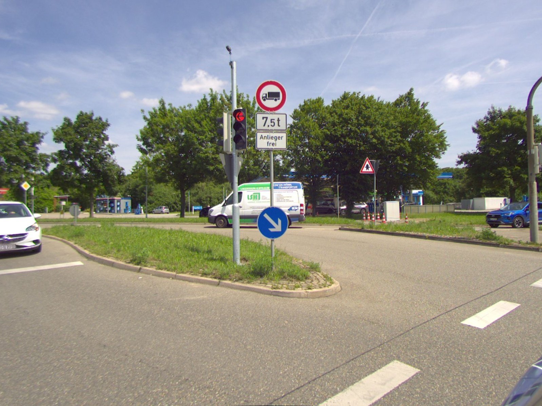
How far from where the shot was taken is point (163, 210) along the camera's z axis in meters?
68.1

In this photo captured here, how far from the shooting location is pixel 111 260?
7.44 meters

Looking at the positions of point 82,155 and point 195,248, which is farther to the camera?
point 82,155

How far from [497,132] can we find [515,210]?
66.5 ft

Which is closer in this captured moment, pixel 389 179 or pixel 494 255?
pixel 494 255

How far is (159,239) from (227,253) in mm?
3242

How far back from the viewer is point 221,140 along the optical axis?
25.2ft

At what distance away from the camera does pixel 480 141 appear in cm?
4242

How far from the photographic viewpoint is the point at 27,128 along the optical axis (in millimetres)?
40581

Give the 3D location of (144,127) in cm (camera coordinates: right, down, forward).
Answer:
(-1258, -724, 3342)

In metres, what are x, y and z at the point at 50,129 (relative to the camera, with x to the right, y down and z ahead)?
(-22.75, -7.34, 34.79)

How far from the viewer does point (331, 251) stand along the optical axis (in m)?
10.1

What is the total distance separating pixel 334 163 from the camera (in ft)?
101

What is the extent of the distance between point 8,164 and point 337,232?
127 ft

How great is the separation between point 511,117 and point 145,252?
4146 centimetres

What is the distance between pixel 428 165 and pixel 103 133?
33.2 m

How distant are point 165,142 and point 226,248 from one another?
2669 centimetres

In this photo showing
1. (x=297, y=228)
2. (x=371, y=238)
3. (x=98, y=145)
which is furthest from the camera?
(x=98, y=145)

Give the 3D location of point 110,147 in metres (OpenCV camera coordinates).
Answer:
(-17.54, -5.93, 36.92)

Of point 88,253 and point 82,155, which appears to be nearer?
point 88,253

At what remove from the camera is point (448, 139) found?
1154 inches

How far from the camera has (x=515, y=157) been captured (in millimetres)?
36085

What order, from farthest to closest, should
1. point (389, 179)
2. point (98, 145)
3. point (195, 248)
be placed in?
point (98, 145), point (389, 179), point (195, 248)
